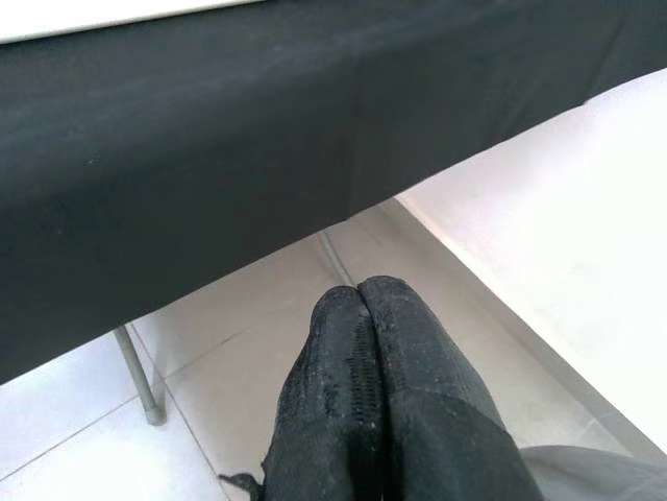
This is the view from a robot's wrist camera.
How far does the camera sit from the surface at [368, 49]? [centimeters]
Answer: The surface at [368, 49] sits about 23.9 centimeters away.
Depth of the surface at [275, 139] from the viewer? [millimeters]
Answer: I'd estimate 236 millimeters.
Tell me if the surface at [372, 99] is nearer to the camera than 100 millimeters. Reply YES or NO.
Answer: NO
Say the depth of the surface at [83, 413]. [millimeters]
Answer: Approximately 761 millimeters.
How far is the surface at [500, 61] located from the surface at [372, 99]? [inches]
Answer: approx 4.5 inches
